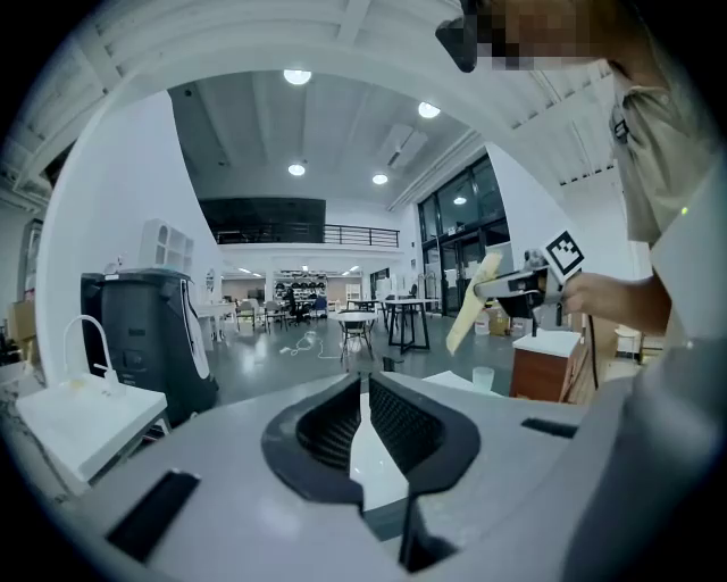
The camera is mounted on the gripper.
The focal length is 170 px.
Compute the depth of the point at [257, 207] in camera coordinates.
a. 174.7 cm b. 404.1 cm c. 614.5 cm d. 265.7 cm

c. 614.5 cm

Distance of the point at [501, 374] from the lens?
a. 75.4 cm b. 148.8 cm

b. 148.8 cm

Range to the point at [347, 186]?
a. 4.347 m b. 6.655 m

b. 6.655 m

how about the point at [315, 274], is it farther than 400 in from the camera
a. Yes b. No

b. No

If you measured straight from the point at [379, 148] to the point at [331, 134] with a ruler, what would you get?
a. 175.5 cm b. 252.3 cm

a. 175.5 cm

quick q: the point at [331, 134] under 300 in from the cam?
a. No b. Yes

b. Yes

